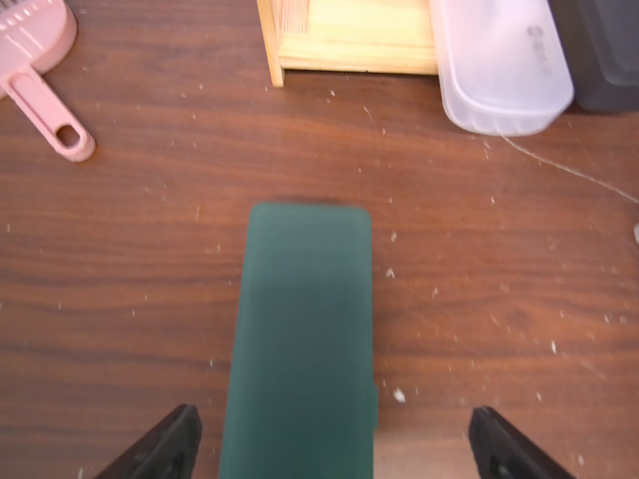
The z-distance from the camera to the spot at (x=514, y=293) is 161 mm.
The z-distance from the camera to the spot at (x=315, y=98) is 211 mm.
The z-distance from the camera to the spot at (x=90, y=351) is 154 mm.
